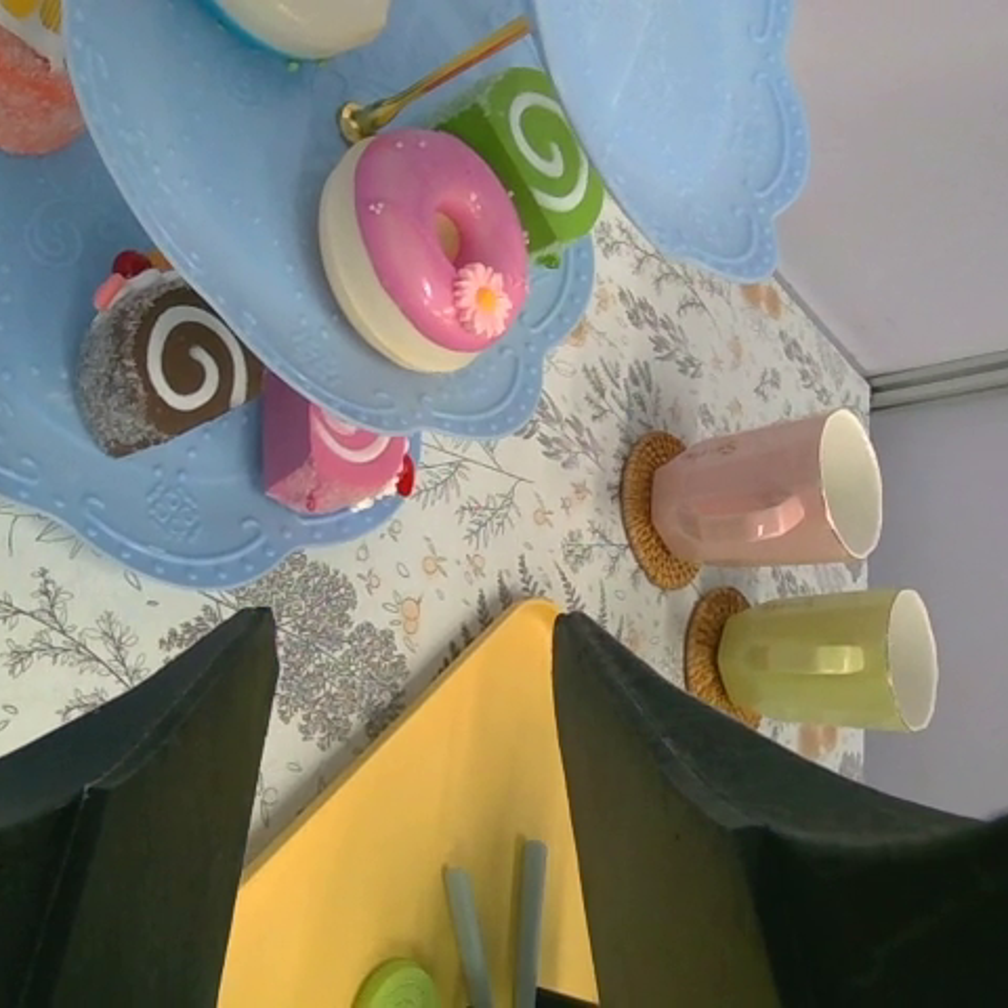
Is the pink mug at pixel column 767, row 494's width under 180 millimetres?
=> Yes.
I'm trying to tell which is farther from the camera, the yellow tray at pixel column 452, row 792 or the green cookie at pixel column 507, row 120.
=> yellow tray
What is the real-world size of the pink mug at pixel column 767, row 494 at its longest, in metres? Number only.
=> 0.126
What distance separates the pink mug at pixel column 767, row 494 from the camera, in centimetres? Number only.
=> 47.1
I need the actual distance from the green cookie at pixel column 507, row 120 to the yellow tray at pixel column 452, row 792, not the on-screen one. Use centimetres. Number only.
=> 28.2
